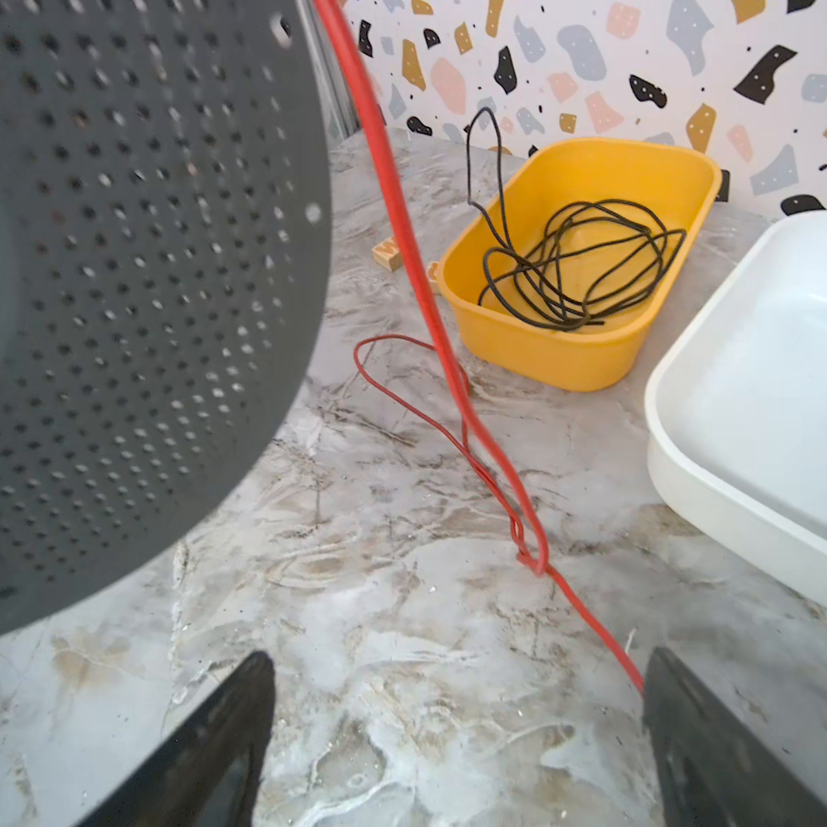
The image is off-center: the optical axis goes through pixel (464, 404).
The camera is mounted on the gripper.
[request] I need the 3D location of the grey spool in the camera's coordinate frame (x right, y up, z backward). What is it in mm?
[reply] -64, 41, -79
